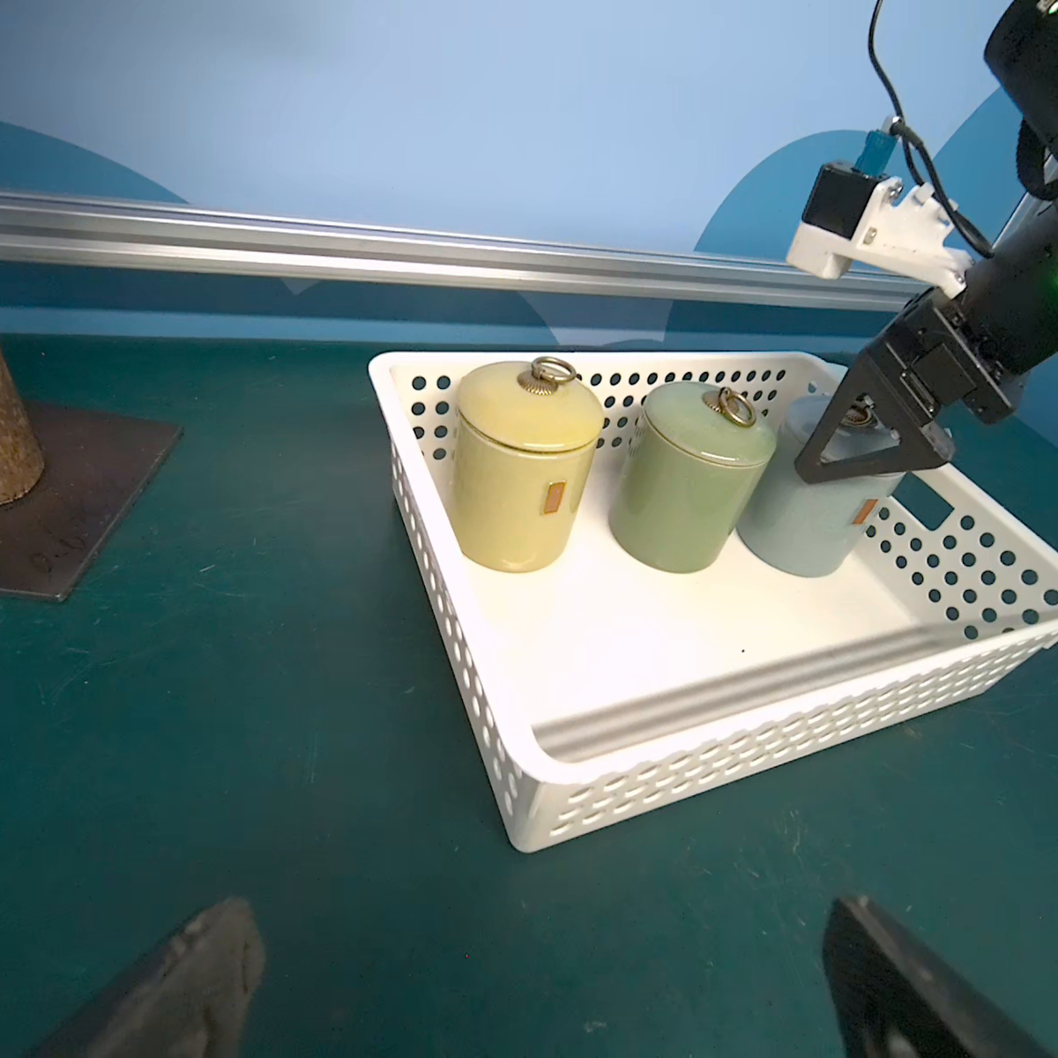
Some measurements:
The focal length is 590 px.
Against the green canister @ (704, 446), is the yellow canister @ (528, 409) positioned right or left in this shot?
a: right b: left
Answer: b: left
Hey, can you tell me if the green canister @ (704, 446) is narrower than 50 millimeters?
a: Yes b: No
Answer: b: No
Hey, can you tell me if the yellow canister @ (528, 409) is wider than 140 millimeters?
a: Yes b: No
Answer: b: No
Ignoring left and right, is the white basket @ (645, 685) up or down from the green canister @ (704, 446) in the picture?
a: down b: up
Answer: a: down
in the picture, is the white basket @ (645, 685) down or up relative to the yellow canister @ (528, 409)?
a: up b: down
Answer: b: down
